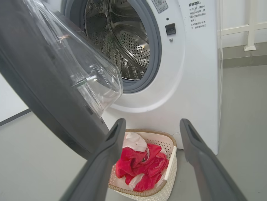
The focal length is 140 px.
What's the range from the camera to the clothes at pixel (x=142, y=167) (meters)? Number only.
0.48
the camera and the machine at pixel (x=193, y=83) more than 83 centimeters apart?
No.
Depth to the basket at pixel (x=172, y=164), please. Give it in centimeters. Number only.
39
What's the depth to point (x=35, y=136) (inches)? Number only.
47
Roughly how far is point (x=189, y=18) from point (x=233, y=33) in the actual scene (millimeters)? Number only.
990
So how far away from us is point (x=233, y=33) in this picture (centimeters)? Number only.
97
